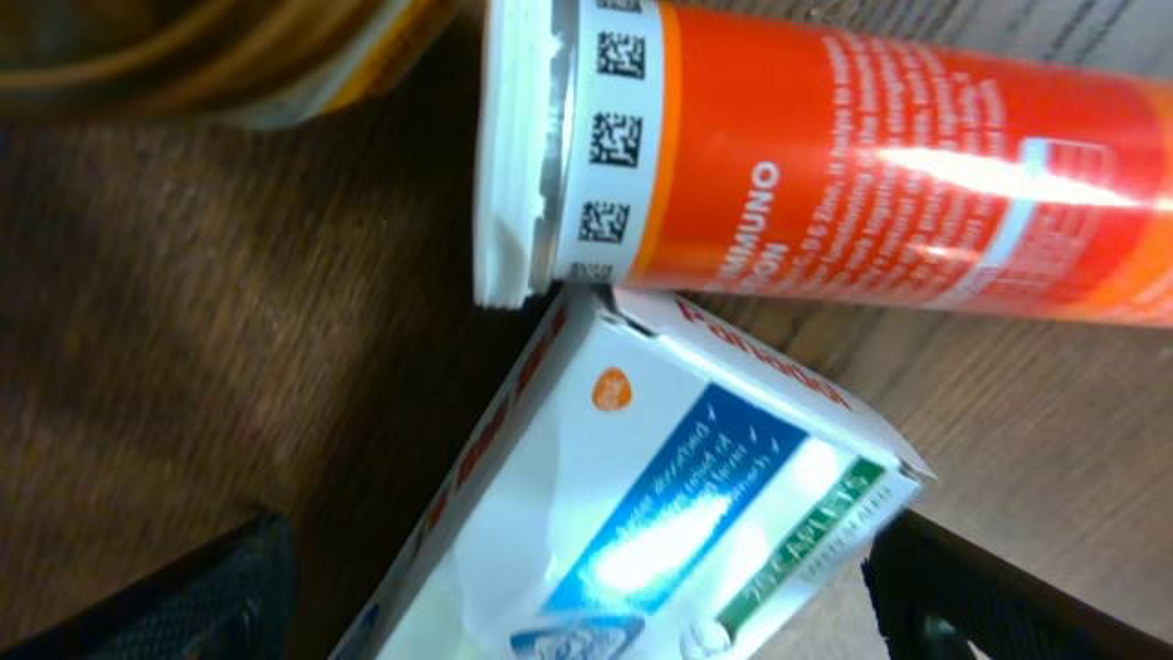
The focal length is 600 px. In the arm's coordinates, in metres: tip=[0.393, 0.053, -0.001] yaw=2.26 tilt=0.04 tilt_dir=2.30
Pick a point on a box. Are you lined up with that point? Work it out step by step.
Box: pixel (679, 475)
Going straight down, the gripper lands at: (579, 543)
Gap right in the image ≈ 0.011 m
Gap up in the image ≈ 0.025 m
Image right, in the arm's axes = (cos(yaw), sin(yaw)) = (cos(2.26), sin(2.26)) = (-0.636, 0.772)
Image up, in the arm's axes = (-sin(yaw), cos(yaw)) = (-0.772, -0.636)
Move = gap right × image right + gap up × image up = 0.011 × (-0.636, 0.772) + 0.025 × (-0.772, -0.636) = (-0.026, -0.007) m
Target = tip + move = (0.393, 0.053) + (-0.026, -0.007) = (0.367, 0.046) m
Distance to move = √((-0.026)² + (-0.007)²) = 0.027 m
Lined up (within 0.02 m)? 0.027 ≥ 0.02, so no
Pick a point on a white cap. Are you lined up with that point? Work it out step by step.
White cap: pixel (519, 39)
Going straight down, the gripper lands at: (579, 543)
Gap right in the image ≈ -0.006 m
Gap up in the image ≈ 0.073 m
Image right, in the arm's axes = (cos(yaw), sin(yaw)) = (cos(2.26), sin(2.26)) = (-0.636, 0.772)
Image up, in the arm's axes = (-sin(yaw), cos(yaw)) = (-0.772, -0.636)
Move = gap right × image right + gap up × image up = -0.006 × (-0.636, 0.772) + 0.073 × (-0.772, -0.636) = (-0.053, -0.051) m
Target = tip + move = (0.393, 0.053) + (-0.053, -0.051) = (0.340, 0.002) m
Distance to move = √((-0.053)² + (-0.051)²) = 0.074 m
Lined up (within 0.02 m)? 0.074 ≥ 0.02, so no
